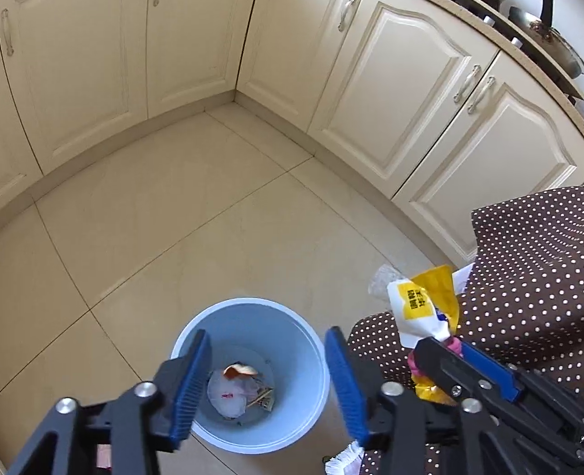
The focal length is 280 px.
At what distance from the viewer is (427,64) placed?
61.4cm

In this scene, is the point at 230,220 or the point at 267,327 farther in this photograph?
the point at 230,220

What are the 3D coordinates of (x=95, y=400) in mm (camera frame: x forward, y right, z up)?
(447, -450, -370)

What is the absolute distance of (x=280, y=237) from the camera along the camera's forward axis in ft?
2.761

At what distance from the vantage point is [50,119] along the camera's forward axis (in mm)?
522

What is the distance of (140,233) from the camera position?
2.341ft

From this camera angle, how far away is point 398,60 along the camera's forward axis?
66.0 centimetres

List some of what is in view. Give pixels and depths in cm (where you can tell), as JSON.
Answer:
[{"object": "brown dotted cloth", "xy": [546, 278]}, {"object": "wrapper", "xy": [419, 306], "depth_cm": 13.8}, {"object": "orange peel", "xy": [239, 370], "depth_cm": 49.4}, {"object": "light blue trash bin", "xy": [311, 360], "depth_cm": 44.0}]

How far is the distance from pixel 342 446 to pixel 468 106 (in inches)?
37.64

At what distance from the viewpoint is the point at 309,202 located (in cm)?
95.4

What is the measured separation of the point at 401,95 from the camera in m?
0.725

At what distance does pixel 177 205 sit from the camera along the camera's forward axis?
2.619 feet

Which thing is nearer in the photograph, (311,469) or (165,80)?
(311,469)

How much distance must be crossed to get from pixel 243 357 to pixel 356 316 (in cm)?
35.2

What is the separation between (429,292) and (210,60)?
108.9cm

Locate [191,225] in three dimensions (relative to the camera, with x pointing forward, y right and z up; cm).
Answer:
(77.6, -28.8, 3.9)

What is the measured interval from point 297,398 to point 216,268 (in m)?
0.407

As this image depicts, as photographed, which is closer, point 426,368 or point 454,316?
point 426,368
